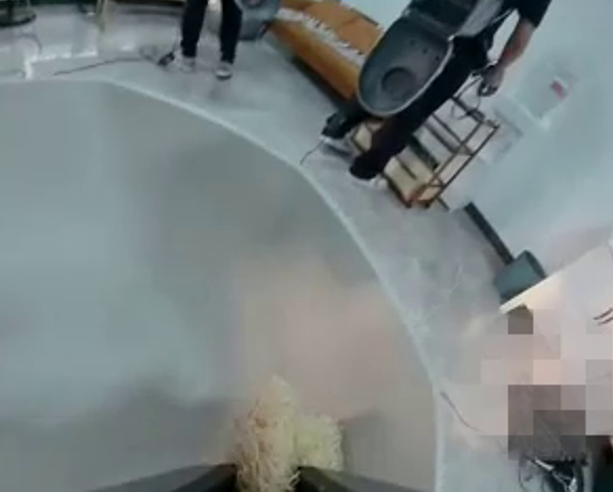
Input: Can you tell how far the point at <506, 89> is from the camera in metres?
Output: 1.97 m
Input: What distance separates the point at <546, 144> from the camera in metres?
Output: 1.92 m
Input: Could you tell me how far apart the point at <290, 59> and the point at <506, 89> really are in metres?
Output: 1.97 m
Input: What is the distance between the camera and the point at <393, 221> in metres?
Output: 1.86 m
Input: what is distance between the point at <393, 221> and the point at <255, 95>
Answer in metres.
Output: 1.31 m
